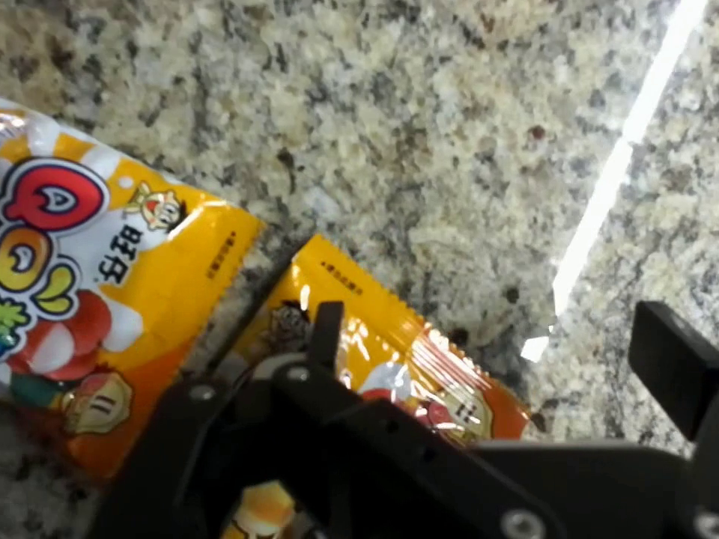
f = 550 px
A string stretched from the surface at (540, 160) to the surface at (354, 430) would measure five inches.
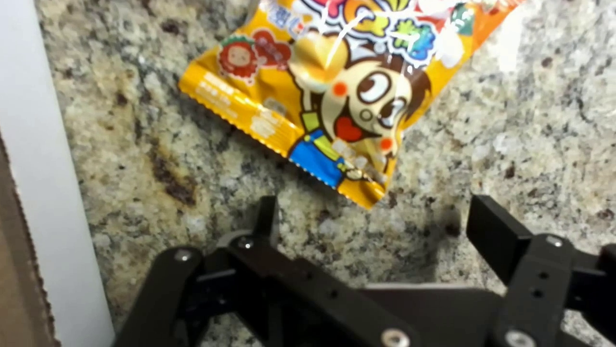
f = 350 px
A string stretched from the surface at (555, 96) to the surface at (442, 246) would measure three inches.
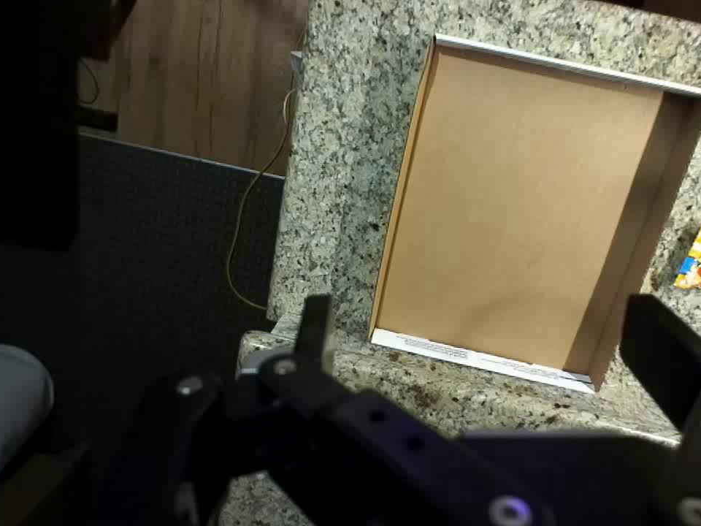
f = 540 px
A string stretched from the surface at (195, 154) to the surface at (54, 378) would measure forty inches.
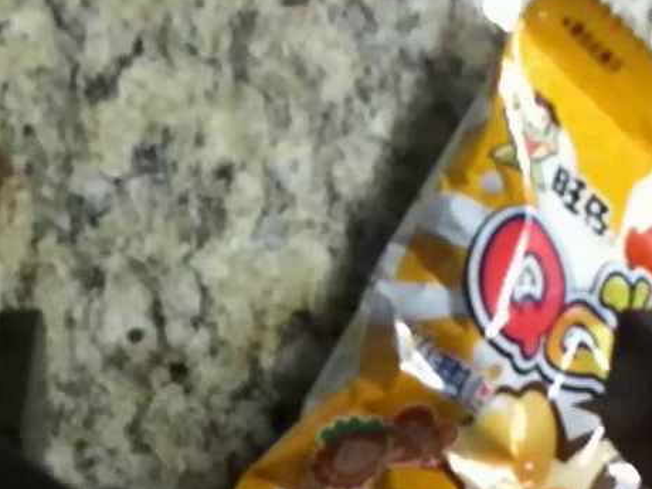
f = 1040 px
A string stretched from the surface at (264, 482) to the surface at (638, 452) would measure two inches.
